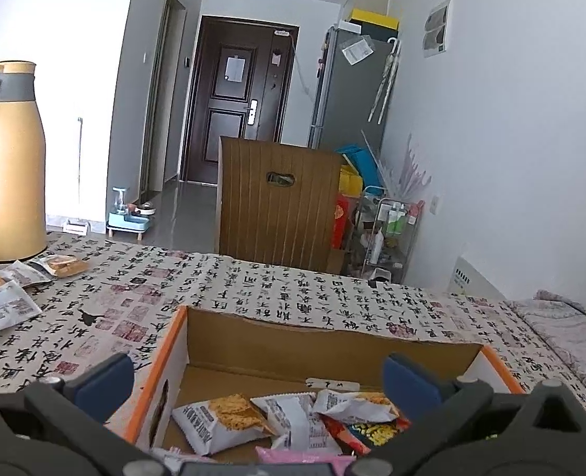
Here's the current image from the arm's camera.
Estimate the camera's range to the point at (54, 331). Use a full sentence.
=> The point at (54, 331) appears at a camera distance of 36.5 cm.
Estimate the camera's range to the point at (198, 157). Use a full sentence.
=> The point at (198, 157) appears at a camera distance of 459.7 cm.
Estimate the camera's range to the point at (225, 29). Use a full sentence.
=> The point at (225, 29) appears at a camera distance of 417.3 cm.
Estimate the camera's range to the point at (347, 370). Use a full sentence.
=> The point at (347, 370) appears at a camera distance of 38.0 cm.
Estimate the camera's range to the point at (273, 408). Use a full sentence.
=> The point at (273, 408) appears at a camera distance of 30.2 cm.
